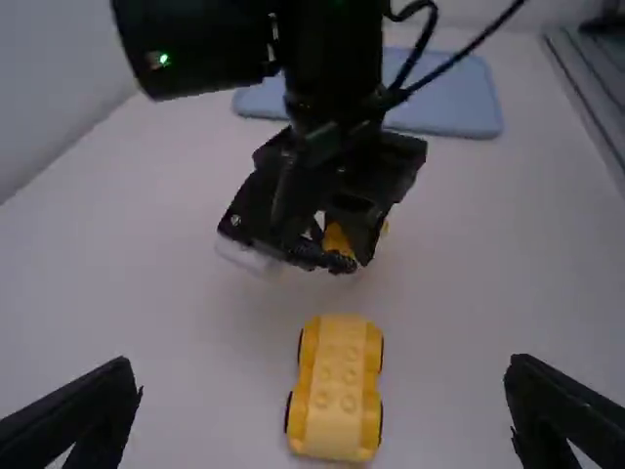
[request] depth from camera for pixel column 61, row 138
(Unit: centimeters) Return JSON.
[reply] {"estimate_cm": 49.9}
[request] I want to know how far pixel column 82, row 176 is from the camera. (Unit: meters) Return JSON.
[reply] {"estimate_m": 0.447}
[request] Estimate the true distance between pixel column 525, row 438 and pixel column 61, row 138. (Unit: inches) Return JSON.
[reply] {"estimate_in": 23.4}
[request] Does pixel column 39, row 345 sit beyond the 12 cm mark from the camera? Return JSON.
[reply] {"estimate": true}
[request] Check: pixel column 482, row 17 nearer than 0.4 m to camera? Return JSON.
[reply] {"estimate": false}
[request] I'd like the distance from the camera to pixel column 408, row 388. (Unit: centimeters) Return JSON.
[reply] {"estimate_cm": 27.3}
